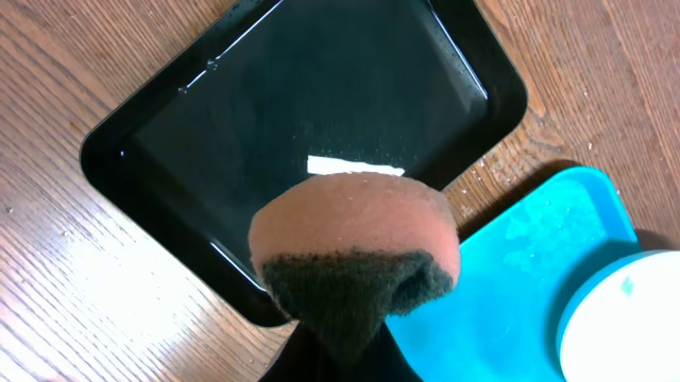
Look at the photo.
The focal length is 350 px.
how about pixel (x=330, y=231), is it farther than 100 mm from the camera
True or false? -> False.
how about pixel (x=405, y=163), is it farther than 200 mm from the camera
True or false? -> True.
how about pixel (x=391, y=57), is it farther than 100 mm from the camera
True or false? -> True.
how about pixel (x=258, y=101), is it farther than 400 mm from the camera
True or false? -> False.
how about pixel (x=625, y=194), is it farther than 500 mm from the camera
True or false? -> False.
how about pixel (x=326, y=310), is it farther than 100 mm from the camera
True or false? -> False.
